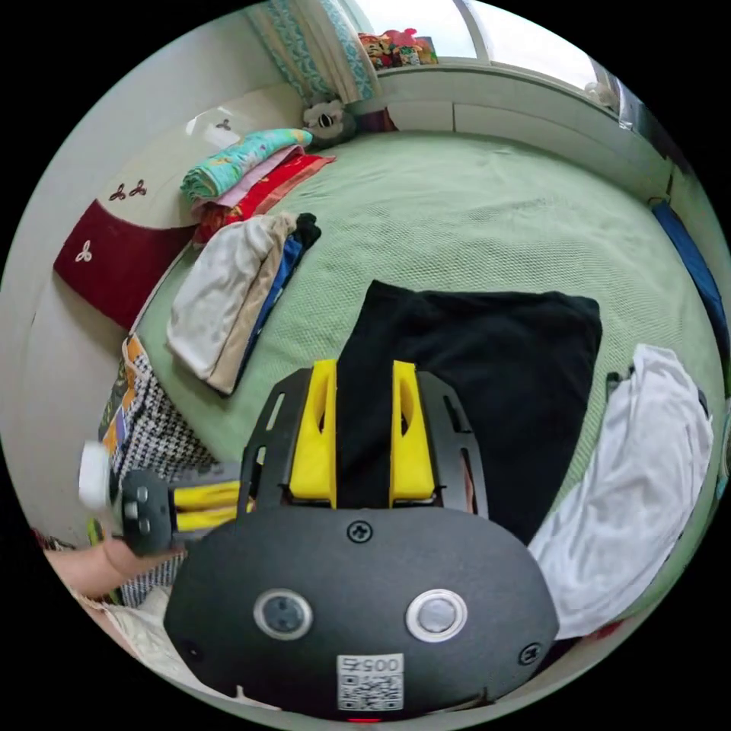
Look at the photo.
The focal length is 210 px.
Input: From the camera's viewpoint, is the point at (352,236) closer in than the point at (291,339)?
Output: nope
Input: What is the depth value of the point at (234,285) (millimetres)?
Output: around 318 mm
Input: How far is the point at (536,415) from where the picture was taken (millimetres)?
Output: around 189 mm
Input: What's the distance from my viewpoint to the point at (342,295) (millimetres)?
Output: around 337 mm
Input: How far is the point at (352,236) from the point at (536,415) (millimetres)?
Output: around 438 mm
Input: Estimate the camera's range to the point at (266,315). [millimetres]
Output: around 356 mm
